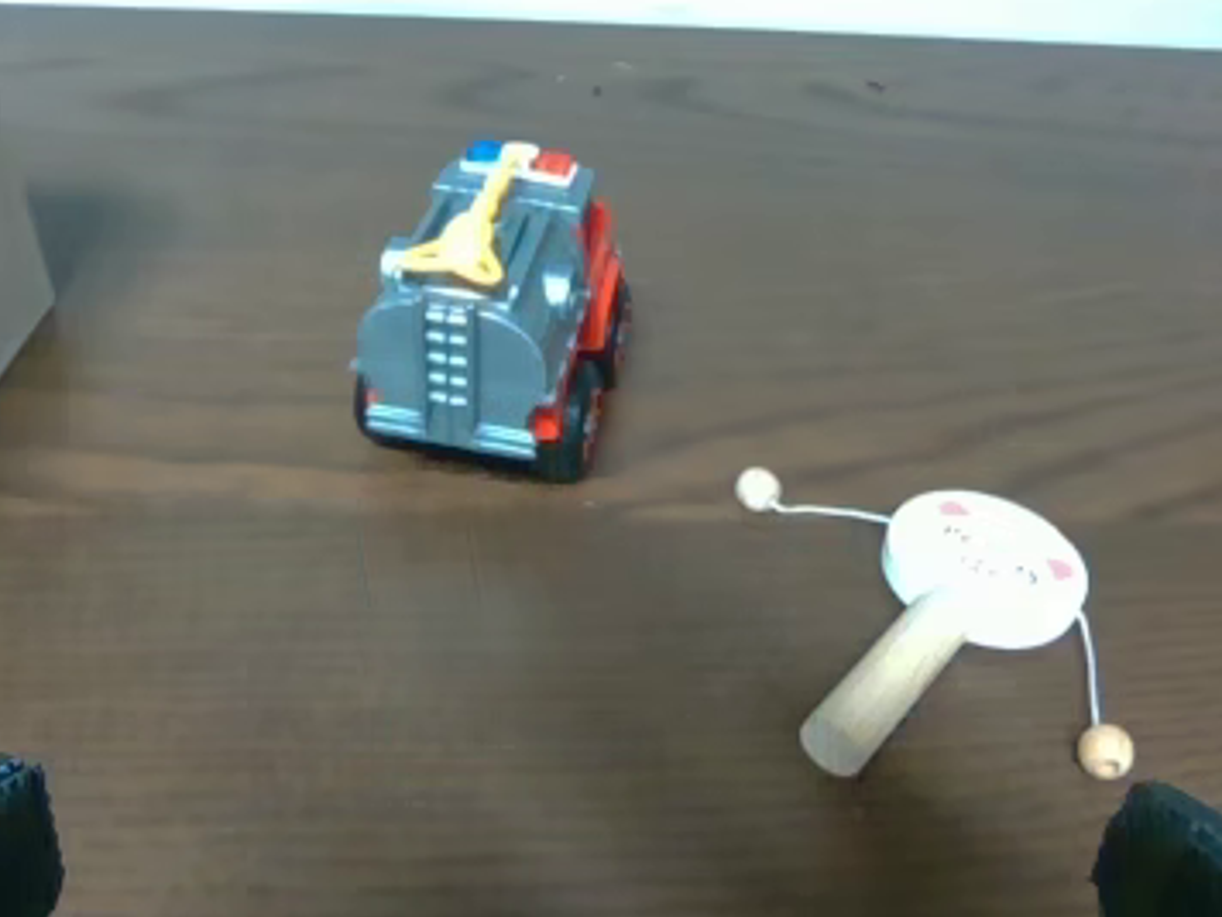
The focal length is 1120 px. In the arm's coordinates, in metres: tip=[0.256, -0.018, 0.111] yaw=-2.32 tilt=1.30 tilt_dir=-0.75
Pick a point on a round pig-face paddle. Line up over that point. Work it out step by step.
Round pig-face paddle: at (983, 571)
Spot straight below the gripper: below the picture
Gap right in the picture ~ 0.101 m
Gap up in the picture ~ 0.140 m
Picture right, in the arm's axes = (cos(yaw), sin(yaw)) = (cos(-2.32), sin(-2.32)) = (-0.681, -0.732)
Picture up, in the arm's axes = (-sin(yaw), cos(yaw)) = (0.732, -0.681)
Move = gap right * picture right + gap up * picture up = 0.101 * (-0.681, -0.732) + 0.140 * (0.732, -0.681) = (0.034, -0.169) m
Goal = tip + move = (0.256, -0.018) + (0.034, -0.169) = (0.290, -0.187) m
Length of the move = sqrt(0.034**2 + (-0.169)**2) = 0.172 m
Lined up already (within 0.02 m)? 0.172 >= 0.02, so no
